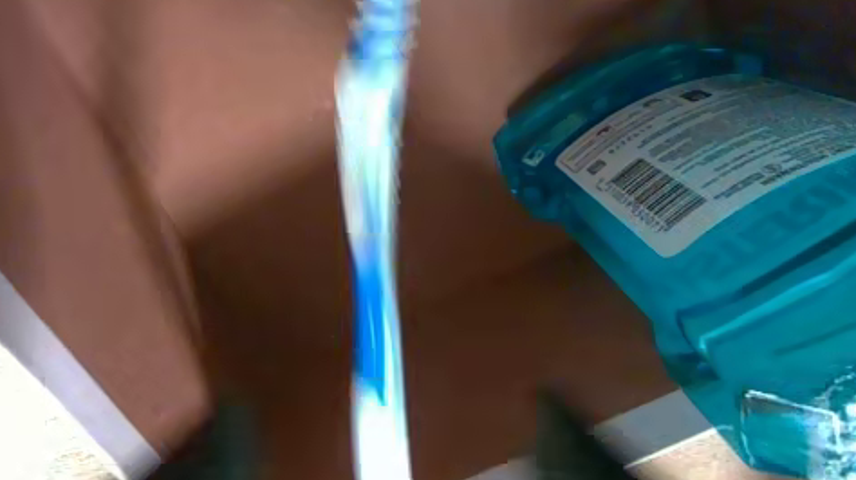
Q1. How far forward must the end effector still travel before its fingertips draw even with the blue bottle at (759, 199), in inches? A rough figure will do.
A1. 1 in

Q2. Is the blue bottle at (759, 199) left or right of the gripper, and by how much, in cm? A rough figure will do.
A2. Right 7 cm

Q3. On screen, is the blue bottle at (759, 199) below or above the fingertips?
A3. Above

